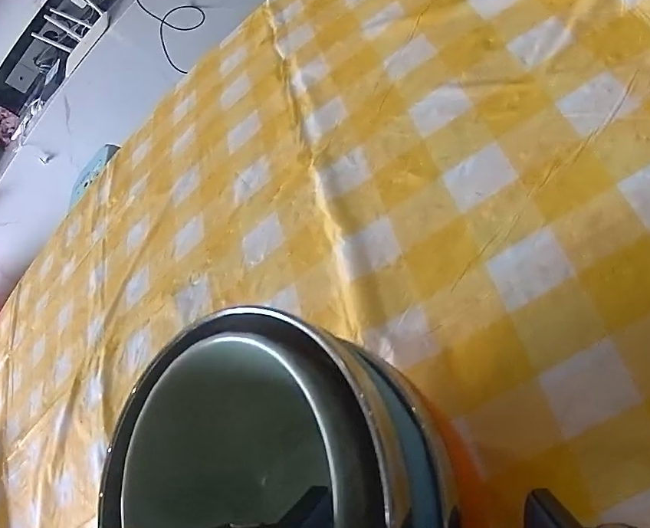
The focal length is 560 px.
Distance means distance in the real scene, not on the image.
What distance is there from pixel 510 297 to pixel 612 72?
118 mm

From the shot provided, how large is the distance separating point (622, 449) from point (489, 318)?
75 millimetres

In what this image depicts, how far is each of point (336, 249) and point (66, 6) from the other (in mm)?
1641

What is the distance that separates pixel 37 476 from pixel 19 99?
1673 millimetres

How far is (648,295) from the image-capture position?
0.18m

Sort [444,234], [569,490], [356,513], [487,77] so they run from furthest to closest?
1. [487,77]
2. [444,234]
3. [569,490]
4. [356,513]

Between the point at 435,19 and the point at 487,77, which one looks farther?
the point at 435,19

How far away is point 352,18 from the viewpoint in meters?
0.39

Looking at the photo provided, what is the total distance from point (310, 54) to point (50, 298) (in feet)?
1.17

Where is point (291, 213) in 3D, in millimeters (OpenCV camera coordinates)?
(-19, -29, 329)

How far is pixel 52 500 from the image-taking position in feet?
1.32

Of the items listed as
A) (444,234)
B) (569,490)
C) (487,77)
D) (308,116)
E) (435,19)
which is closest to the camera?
(569,490)

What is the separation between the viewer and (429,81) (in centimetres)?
30.2

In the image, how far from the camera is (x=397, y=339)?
0.793 feet

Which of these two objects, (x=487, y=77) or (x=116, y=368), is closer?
(x=487, y=77)

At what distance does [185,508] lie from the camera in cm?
16.5

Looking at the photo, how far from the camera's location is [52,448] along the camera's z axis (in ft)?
1.41

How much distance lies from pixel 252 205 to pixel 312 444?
0.21 metres

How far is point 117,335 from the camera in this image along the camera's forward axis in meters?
0.41

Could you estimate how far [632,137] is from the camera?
21.0 centimetres

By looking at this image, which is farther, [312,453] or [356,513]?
[312,453]

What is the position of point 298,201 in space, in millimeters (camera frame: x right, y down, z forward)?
(-16, -36, 329)

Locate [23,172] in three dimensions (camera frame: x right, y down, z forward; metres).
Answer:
(-0.954, -0.318, 1.623)
